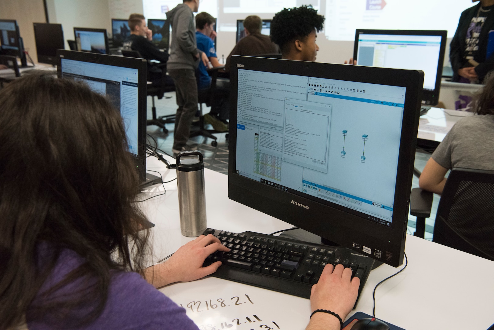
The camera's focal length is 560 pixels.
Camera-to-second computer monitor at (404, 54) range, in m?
2.69 m

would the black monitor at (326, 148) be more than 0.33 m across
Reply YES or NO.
YES

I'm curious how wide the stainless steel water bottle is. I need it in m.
0.07 m

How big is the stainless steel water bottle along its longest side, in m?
0.22 m

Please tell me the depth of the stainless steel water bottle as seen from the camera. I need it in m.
1.45 m

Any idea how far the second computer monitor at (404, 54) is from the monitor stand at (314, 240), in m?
1.54 m

